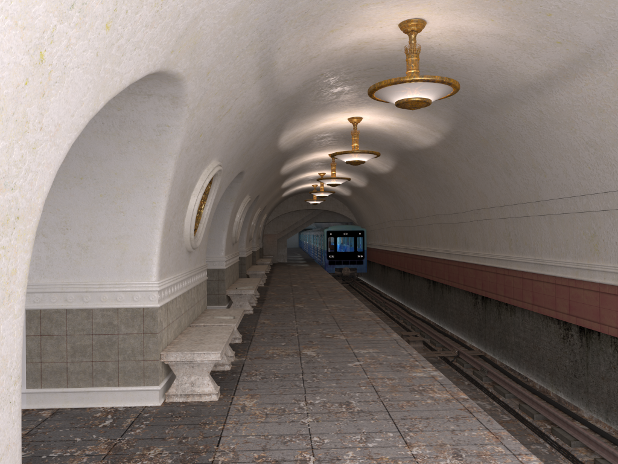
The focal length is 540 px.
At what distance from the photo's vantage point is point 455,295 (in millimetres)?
13878

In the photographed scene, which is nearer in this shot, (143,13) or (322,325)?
(143,13)

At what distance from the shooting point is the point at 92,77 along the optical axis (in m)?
2.71

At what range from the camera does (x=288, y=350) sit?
25.4 feet

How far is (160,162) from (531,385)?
7684 millimetres

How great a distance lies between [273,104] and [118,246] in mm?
3114

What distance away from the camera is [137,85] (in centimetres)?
412

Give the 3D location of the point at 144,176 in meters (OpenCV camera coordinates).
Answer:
(-1.57, -0.53, 5.10)

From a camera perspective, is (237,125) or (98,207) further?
(237,125)

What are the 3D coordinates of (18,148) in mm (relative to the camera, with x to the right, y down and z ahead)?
(-1245, -355, 2293)

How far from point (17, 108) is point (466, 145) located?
882 centimetres

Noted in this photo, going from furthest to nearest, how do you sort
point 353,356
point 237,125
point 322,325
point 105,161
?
1. point 322,325
2. point 353,356
3. point 237,125
4. point 105,161

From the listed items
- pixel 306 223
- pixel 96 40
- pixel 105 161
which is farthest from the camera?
pixel 306 223

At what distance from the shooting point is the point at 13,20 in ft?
6.38

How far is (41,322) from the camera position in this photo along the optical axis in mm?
5277

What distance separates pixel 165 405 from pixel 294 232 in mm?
27161

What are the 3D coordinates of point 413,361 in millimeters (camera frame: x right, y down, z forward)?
(1364, 1696, 7010)

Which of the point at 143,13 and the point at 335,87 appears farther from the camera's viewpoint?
the point at 335,87

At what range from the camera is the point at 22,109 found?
7.31 ft

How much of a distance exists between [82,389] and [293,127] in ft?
20.2

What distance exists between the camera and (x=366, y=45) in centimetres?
650

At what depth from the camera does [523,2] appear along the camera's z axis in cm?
515

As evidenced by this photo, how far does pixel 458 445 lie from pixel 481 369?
624cm
